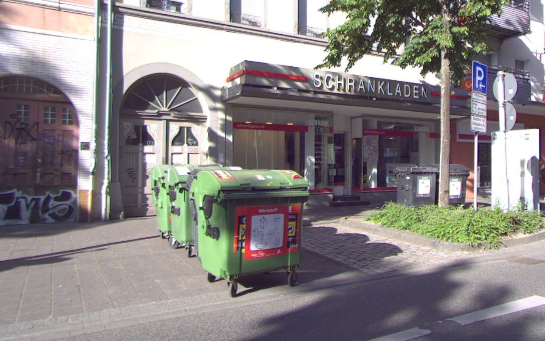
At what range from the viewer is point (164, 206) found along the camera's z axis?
7.98 meters

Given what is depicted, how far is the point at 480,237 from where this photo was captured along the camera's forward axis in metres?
7.84

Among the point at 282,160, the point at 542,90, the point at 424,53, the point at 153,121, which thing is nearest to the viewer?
the point at 424,53

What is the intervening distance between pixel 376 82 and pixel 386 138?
11.3 m

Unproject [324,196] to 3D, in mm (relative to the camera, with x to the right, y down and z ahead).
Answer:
(1758, 852, 14249)

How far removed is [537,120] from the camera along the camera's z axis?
63.6 feet

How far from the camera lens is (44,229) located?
9.73 meters

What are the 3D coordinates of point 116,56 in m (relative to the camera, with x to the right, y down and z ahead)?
(-4.05, -2.85, 11.39)

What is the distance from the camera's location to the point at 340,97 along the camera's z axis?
12.5 metres

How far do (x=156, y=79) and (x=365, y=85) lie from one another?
6929 millimetres

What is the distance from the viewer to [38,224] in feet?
34.8

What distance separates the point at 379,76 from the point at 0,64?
10.2m

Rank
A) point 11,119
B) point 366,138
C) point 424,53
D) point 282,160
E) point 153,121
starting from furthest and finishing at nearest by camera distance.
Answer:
1. point 282,160
2. point 366,138
3. point 153,121
4. point 11,119
5. point 424,53

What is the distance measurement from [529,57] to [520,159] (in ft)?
33.0

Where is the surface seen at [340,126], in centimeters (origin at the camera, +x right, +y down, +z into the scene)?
(247, -154, 1526)

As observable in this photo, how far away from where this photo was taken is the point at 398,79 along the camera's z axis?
1378 cm

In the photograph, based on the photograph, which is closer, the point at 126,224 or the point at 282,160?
the point at 126,224

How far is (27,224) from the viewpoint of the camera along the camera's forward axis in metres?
10.5

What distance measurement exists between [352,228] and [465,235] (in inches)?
104

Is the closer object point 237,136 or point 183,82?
point 183,82

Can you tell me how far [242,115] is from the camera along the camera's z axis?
13.6 metres

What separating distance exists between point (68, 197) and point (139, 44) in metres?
4.20
